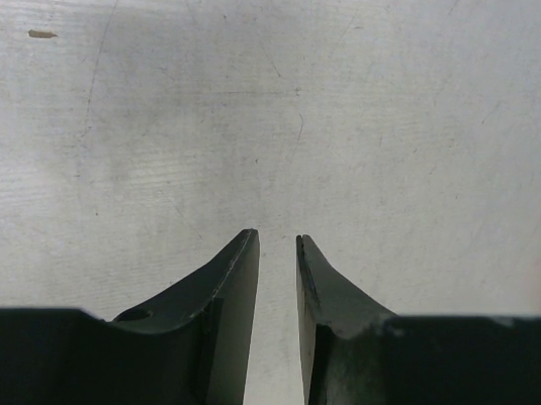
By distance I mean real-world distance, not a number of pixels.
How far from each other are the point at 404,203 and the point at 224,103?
0.571 feet

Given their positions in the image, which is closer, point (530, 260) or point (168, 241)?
point (168, 241)

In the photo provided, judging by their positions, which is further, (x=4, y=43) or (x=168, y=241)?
(x=168, y=241)

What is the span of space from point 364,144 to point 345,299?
0.739 feet

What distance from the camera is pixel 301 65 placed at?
25.5cm

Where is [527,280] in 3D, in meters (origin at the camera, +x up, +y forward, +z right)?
(-0.088, 0.434, 0.291)

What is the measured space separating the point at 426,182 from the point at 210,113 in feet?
0.62

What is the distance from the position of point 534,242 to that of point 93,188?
42.8 cm

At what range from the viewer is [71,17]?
0.21 metres

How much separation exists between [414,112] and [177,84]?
0.17 m

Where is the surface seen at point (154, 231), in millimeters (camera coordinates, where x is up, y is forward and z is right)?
(-19, 266, -76)

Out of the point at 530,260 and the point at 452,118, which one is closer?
the point at 452,118

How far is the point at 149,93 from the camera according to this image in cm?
23.2

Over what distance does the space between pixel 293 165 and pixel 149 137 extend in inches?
3.86

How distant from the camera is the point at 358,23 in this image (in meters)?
0.26

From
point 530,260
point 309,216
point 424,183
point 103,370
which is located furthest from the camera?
point 530,260

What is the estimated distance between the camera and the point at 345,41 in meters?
0.26

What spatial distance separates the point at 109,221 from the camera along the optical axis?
253 mm

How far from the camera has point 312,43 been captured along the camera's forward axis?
0.826 feet

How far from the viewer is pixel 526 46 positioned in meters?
0.31

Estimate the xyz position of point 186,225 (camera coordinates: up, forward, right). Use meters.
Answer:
(-0.016, 0.271, -0.056)

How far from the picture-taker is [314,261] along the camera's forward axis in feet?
0.37

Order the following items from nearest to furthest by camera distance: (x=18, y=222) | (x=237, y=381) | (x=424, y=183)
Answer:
(x=237, y=381) < (x=18, y=222) < (x=424, y=183)
